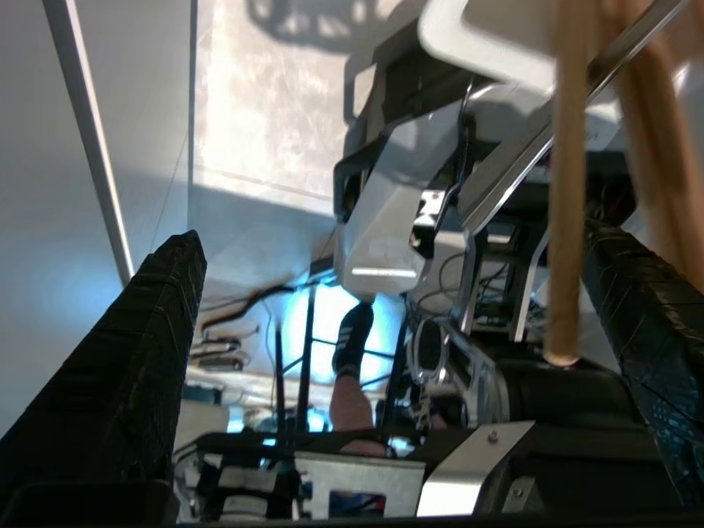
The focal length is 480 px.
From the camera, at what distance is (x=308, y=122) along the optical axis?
0.943 m

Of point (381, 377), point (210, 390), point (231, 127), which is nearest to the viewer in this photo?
point (231, 127)

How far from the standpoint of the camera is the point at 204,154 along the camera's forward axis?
1.047 meters

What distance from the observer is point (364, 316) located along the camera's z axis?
1716mm

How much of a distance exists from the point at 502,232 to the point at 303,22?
485 millimetres

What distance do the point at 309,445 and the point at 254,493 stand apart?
2.44 inches

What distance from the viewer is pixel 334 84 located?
85.7cm

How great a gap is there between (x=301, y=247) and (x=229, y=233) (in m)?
0.202

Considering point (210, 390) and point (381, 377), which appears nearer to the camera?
point (381, 377)

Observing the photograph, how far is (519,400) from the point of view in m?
0.517

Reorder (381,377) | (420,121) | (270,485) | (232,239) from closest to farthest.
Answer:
(270,485) → (420,121) → (232,239) → (381,377)

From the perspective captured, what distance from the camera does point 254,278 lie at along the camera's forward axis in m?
1.539

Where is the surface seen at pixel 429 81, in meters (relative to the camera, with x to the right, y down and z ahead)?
(0.098, -0.235, 0.613)

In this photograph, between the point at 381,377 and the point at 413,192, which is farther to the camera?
the point at 381,377

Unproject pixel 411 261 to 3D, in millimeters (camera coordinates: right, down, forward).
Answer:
(111, -5, 899)

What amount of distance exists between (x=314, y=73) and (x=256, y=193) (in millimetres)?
391

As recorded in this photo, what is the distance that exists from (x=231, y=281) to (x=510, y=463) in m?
1.273

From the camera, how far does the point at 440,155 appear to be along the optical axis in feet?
2.114

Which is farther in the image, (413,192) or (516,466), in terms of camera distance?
(413,192)

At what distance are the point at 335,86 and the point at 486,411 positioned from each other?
607 mm

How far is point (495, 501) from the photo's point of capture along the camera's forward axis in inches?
16.41

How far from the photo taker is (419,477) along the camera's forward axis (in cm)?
41.9

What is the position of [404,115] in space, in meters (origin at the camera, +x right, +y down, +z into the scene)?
(0.066, -0.191, 0.616)
